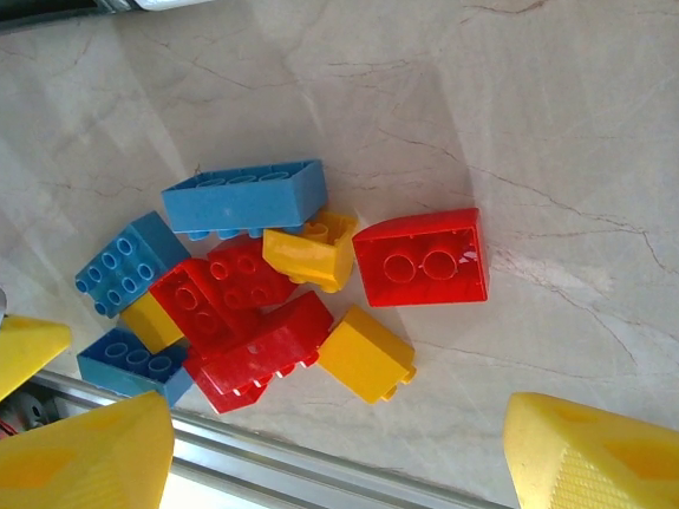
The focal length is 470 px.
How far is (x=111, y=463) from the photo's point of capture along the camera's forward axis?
0.230ft

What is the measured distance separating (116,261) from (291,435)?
0.14 meters

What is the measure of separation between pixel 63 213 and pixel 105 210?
0.03m

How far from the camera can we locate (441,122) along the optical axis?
17.7cm

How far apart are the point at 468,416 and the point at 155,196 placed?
7.63 inches

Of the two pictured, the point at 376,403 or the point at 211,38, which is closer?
the point at 211,38

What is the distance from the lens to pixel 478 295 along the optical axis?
177 millimetres

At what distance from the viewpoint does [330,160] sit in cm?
19.8

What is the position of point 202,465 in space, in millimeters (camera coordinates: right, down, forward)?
(-97, 149, 326)

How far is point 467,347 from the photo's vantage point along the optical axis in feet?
0.70

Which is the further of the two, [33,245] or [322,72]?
[33,245]

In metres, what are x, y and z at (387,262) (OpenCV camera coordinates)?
(0.019, 0.003, 0.186)

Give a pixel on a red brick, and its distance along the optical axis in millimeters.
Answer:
(419, 259), 182 millimeters

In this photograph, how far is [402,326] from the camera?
0.727ft

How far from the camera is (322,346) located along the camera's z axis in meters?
0.23

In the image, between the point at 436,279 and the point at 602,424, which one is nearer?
the point at 602,424

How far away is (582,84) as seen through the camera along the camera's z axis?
157 millimetres

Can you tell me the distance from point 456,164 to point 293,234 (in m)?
0.07
